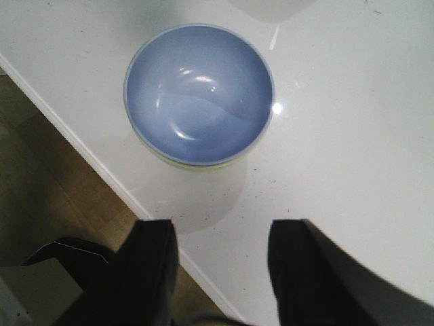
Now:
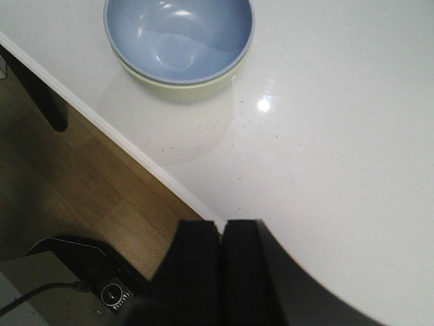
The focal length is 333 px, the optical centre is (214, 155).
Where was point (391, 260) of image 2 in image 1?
out of view
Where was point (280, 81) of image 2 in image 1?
[295, 150]
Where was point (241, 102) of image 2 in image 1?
[254, 170]
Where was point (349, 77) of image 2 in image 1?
[365, 151]
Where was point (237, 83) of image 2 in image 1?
[252, 150]
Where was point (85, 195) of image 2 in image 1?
[92, 199]
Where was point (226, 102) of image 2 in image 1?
[239, 170]
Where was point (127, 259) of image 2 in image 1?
hidden
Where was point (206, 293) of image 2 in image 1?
on the gripper
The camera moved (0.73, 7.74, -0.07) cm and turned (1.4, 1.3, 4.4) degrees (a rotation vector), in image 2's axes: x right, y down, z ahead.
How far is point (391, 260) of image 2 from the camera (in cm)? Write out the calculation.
In image 1: out of view, so can't triangulate
Estimated depth ≈ 29.1 cm
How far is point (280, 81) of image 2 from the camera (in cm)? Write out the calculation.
In image 1: (295, 150)
Lens distortion: small
Corrected for the turn = (295, 150) rotated by (-1.4, -1.3, -4.4) degrees = (287, 152)
Parallax in y = 152 - 81 = 71 px
Pixels from centre = 152 - 155 = -3 px
Depth = (focal length · move down - pixels from centre · move ahead) / parallax = (333 · 7.74 - (-3) · (-0.07)) / 71 = (2577.42 - 0.21) / 71 = 2577.21 / 71 = 36.3 cm
